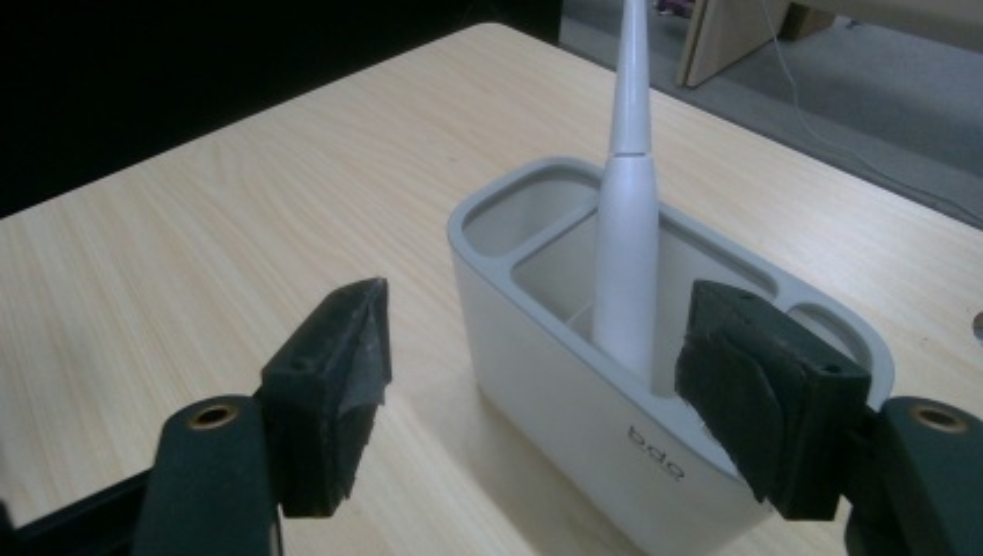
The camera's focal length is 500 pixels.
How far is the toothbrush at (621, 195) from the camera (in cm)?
18.2
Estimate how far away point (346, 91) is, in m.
0.488
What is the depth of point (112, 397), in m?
0.282
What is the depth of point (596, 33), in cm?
178.9
